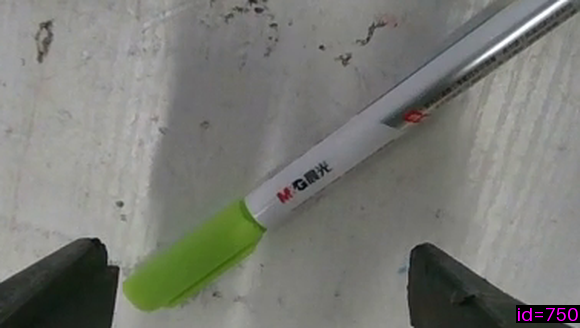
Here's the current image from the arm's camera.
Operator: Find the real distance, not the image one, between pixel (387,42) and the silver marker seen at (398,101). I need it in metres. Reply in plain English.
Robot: Going straight from pixel (387,42) to the silver marker seen at (398,101) covers 0.015 m.
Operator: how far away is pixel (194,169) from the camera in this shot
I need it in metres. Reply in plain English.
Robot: The range from the camera to pixel (194,169) is 0.173 m.
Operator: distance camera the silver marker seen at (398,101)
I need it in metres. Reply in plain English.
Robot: The silver marker seen at (398,101) sits 0.159 m from the camera.
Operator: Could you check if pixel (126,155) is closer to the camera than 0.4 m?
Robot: Yep
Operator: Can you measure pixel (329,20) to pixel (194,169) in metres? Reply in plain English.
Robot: The distance separating pixel (329,20) and pixel (194,169) is roughly 0.051 m.
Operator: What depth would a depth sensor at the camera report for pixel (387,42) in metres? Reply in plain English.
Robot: The camera is separated from pixel (387,42) by 0.160 m.
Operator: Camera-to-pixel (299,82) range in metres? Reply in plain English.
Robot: The scene depth at pixel (299,82) is 0.164 m.
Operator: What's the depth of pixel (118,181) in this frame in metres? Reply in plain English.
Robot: The distance between the lens and pixel (118,181) is 0.176 m.
